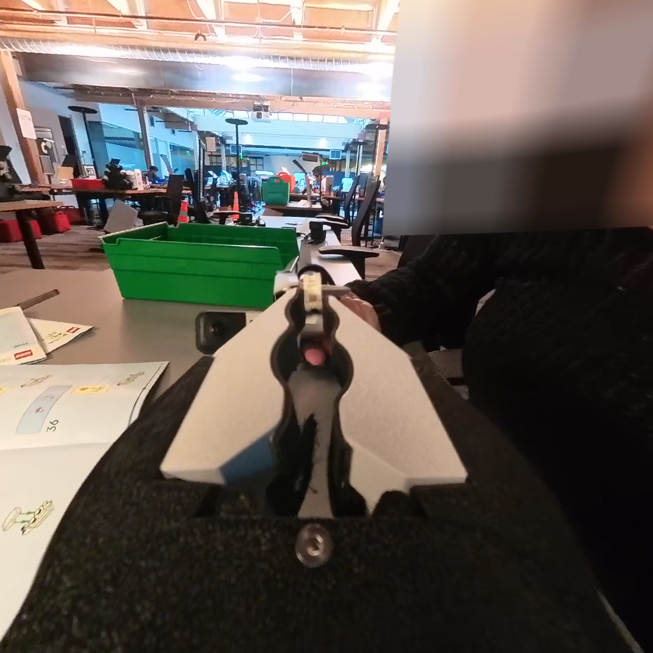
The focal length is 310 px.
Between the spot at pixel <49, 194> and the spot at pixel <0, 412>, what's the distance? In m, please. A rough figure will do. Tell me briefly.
It comes to 5.80 m.
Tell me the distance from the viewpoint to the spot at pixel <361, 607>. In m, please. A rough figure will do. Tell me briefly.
It's about 0.04 m away.
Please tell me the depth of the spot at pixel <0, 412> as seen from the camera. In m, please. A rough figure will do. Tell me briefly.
0.23 m from the camera.
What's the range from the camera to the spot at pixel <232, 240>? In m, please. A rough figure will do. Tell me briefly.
The camera is 0.66 m from the spot at pixel <232, 240>.
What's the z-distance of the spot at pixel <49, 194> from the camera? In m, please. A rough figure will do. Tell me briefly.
Close to 4.24 m.
